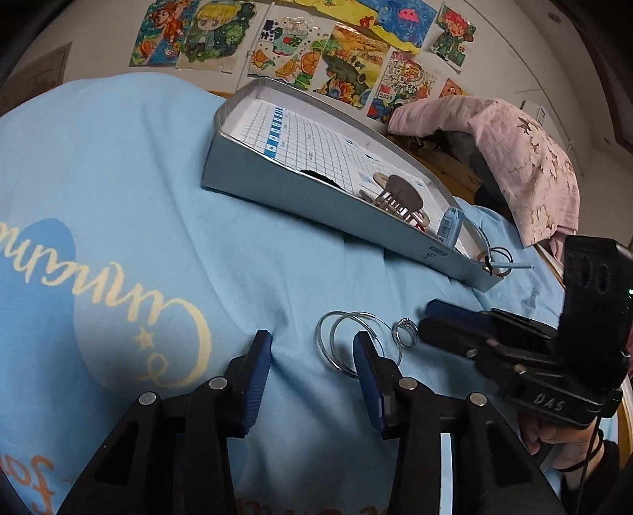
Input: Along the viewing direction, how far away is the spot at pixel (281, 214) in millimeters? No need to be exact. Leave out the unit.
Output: 154
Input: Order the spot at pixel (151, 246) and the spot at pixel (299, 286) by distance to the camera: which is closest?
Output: spot at pixel (151, 246)
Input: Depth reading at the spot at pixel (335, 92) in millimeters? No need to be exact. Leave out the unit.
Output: 804
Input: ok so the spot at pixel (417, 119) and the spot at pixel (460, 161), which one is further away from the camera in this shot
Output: spot at pixel (417, 119)
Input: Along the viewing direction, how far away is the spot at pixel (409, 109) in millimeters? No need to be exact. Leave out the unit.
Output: 754
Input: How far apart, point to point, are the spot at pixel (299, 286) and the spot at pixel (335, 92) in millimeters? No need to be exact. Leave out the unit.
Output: 1033
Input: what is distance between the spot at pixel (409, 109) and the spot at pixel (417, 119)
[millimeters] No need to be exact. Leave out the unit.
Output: 90
